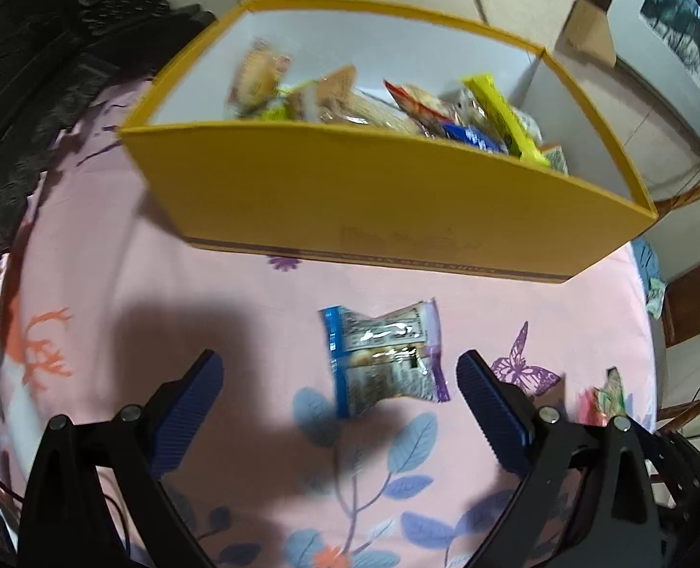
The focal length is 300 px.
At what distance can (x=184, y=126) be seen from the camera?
0.320 ft

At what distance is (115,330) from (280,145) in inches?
7.62

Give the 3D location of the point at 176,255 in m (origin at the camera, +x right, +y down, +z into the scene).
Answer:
(-0.136, -0.021, 0.205)

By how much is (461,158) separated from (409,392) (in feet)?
0.434

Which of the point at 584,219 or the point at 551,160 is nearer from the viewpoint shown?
the point at 584,219

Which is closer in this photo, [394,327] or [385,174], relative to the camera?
[385,174]

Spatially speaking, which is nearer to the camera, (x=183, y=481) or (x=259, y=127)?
(x=259, y=127)

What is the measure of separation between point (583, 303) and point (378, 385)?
21.9 centimetres

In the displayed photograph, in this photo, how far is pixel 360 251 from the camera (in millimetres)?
195

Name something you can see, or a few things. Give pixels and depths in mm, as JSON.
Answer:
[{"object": "blue-edged snack packet", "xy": [383, 357], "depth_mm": 176}, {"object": "yellow box", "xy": [388, 202], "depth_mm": 142}]

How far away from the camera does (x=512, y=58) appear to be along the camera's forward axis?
218 millimetres

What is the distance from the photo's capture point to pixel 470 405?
4.00 inches

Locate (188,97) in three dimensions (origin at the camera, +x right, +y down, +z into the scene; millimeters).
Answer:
(-109, -126, 151)

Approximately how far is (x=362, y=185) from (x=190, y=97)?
0.143 m

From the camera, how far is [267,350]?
7.43 inches

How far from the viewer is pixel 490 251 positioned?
18.1cm

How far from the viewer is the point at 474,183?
12.0 cm

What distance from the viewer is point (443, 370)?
0.193m
